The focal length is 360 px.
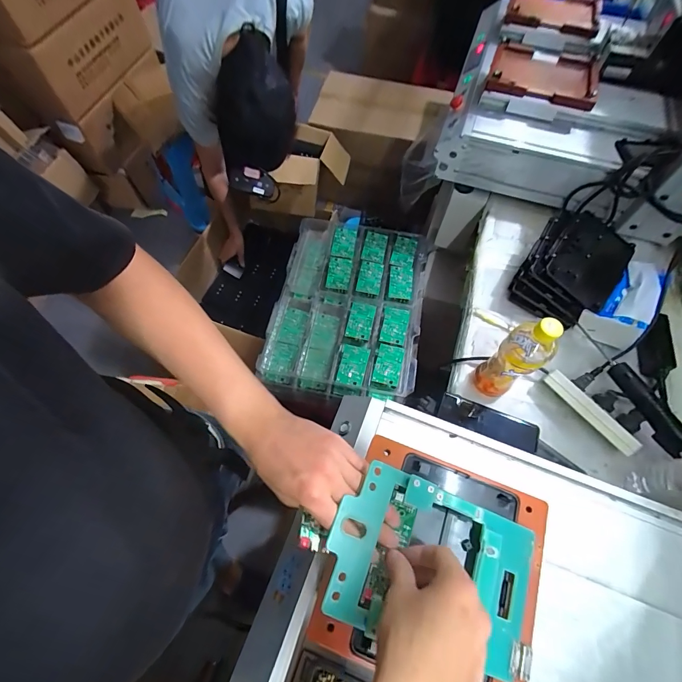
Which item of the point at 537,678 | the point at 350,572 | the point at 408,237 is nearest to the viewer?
the point at 350,572

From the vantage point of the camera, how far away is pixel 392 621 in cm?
26.0

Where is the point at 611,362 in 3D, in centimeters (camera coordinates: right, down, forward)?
(47.5, 3.8, 63.0)

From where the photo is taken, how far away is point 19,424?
218 mm

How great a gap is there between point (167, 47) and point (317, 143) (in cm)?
61.3

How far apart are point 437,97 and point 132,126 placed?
131.4cm

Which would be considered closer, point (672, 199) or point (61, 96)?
point (672, 199)

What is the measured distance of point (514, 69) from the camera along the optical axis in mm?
793

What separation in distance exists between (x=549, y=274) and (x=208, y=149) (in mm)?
910

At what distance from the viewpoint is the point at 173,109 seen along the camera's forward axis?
138.1 centimetres

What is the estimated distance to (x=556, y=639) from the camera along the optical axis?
1.230ft

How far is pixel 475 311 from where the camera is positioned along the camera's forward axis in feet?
2.39

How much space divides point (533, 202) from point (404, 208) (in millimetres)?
530

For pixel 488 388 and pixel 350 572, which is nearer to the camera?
pixel 350 572

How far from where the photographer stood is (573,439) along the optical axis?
63.1 centimetres

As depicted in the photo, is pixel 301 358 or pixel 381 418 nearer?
pixel 381 418

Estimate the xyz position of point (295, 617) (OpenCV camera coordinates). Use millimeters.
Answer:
(-49, 296, 383)

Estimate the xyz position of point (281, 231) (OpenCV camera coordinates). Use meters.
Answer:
(-0.237, -0.437, 1.427)

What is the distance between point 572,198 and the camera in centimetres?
77.0

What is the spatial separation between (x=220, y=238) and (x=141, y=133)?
2.040ft

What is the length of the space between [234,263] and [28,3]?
946mm

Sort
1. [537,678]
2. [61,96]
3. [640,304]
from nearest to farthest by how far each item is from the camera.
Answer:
[537,678], [640,304], [61,96]

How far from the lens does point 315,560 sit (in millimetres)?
405
